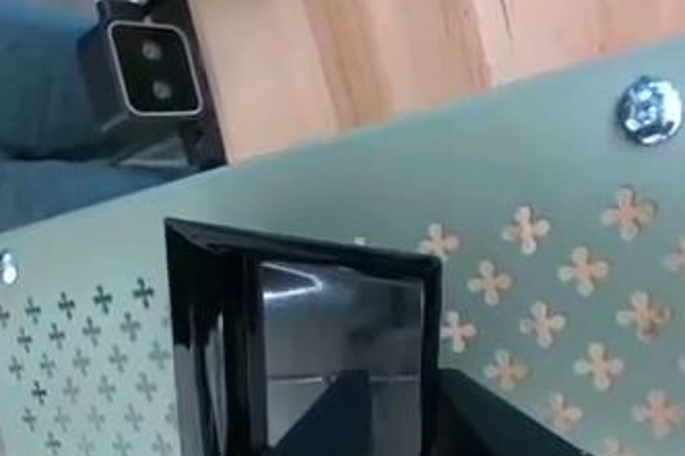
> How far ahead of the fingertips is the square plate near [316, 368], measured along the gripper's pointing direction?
1.6 centimetres
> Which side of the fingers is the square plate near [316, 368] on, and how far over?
1.7 centimetres left
